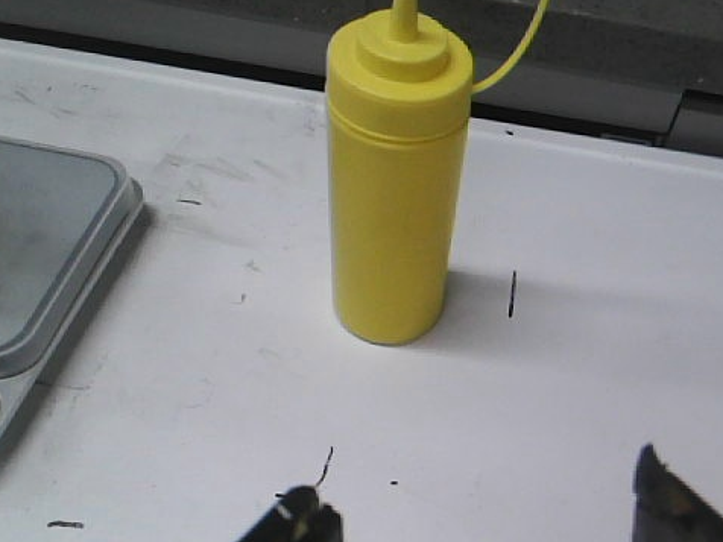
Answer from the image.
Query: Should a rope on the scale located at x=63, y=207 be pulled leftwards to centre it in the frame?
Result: No
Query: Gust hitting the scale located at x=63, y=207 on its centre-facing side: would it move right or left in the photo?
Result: Left
